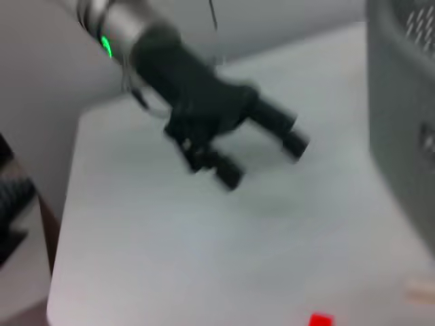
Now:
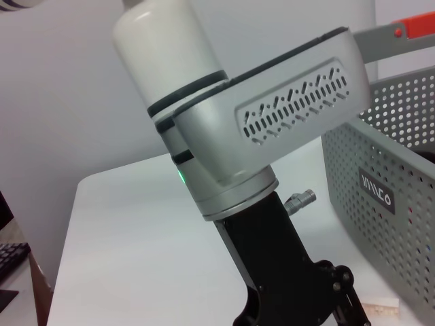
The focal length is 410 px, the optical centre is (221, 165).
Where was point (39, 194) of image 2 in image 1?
[38, 132]
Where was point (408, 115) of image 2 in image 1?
out of view
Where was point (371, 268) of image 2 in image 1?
[414, 240]
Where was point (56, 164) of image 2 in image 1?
[53, 99]
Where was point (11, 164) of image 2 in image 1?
[3, 100]
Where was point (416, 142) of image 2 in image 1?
out of view
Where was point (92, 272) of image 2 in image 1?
[95, 231]
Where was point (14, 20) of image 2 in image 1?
out of view
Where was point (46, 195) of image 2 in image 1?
[46, 133]
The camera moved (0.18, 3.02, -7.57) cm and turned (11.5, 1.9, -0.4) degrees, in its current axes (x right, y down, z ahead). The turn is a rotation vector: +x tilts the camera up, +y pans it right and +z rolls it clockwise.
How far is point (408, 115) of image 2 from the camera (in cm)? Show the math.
In image 1: out of view, so can't triangulate
Depth ≈ 51.1 cm
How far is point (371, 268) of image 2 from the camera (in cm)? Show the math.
In image 1: (414, 240)
Lens distortion: small
Without the rotation = (414, 240) rotated by (-11.5, -1.9, 0.4) degrees = (408, 329)
Shift in y = 329 − 268 = 61 px
Pixels from centre = 329 − 165 = 164 px
Depth = (focal length × move down − pixels from centre × move ahead) ÷ shift = (410 × 3.02 − 164 × (-7.57)) ÷ 61 = (1238.2 − (-1241.48)) ÷ 61 = 2479.68 ÷ 61 = 40.7 cm
